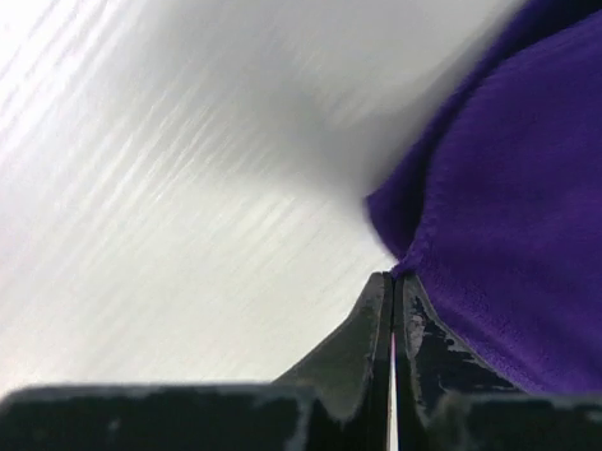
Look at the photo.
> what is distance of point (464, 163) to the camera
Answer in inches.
6.7 in
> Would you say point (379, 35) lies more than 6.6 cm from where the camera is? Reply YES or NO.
YES
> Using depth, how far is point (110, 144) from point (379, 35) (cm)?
7.6 cm
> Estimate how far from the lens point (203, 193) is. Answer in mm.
164 mm
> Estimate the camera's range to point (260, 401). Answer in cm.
3.5 cm
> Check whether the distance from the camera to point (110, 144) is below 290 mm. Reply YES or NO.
YES
